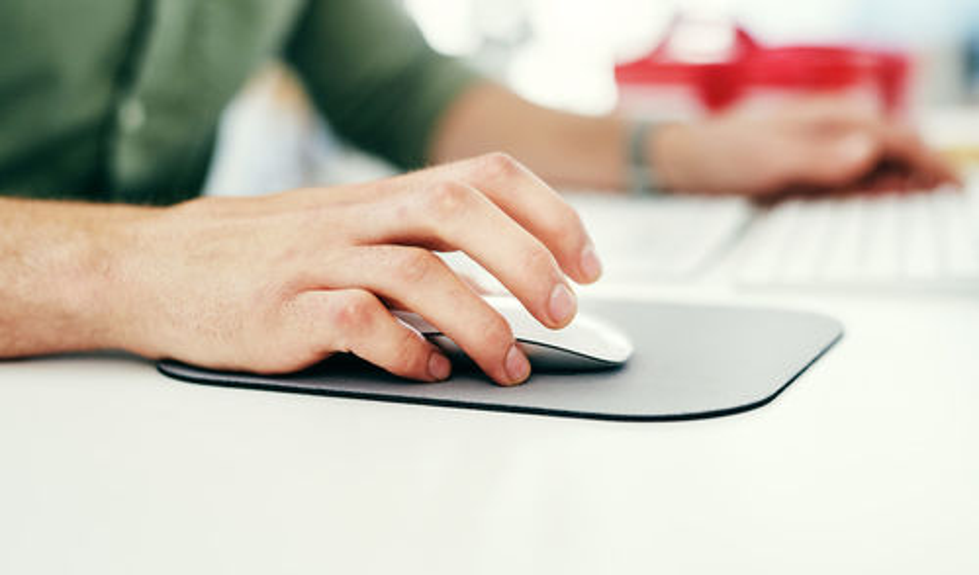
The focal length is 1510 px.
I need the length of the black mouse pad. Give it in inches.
9 inches
